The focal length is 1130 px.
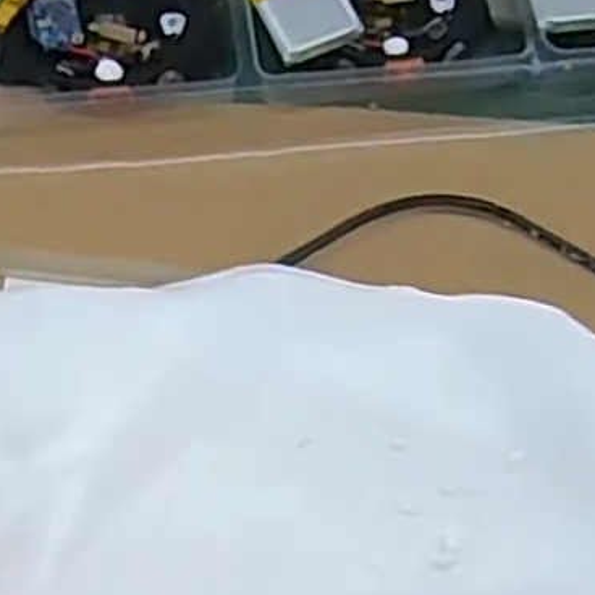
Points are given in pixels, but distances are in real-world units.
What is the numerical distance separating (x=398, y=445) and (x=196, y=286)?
0.180ft

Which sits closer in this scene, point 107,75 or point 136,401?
point 136,401

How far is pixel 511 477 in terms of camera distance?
0.772ft

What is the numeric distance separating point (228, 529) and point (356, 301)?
5.4cm

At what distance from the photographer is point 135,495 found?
0.232m

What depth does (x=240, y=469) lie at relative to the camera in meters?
0.234

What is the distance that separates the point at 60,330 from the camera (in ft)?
0.787

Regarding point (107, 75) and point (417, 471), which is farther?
point (107, 75)

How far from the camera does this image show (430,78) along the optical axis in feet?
0.889

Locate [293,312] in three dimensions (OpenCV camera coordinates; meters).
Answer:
(-0.001, 0.003, 0.243)

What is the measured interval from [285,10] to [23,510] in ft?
0.426

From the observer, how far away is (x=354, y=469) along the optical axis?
0.775 feet

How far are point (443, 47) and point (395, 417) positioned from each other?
0.314 feet

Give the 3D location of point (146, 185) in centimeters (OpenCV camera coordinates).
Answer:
(-3.7, -2.7, 27.3)

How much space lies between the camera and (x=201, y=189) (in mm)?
275

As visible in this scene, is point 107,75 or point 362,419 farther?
point 107,75

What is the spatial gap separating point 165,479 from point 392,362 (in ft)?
0.174

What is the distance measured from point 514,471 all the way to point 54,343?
0.325 feet

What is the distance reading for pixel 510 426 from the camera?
0.238m

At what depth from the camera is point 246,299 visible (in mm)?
244

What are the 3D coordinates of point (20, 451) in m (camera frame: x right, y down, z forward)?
(-0.056, 0.031, 0.231)
